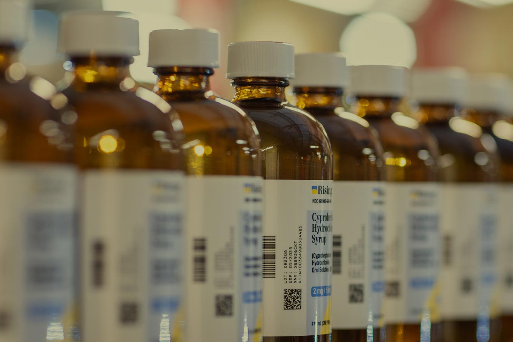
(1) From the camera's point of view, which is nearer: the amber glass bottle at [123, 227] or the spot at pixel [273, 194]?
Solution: the amber glass bottle at [123, 227]
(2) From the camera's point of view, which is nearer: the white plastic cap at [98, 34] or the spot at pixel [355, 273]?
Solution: the white plastic cap at [98, 34]
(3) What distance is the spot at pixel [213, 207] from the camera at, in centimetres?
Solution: 63.3 cm
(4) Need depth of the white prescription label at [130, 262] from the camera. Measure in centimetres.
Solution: 57.5 cm
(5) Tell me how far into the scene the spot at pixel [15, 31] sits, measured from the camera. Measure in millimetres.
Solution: 551 mm
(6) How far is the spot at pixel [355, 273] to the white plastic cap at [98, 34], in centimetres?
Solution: 21.3 cm
